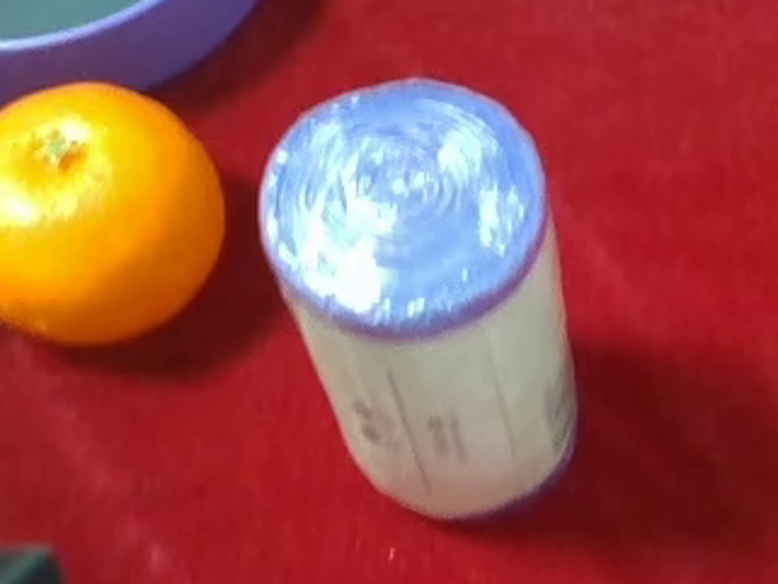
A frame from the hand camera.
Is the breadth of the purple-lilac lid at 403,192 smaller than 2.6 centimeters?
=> no
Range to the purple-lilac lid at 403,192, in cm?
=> 31.3
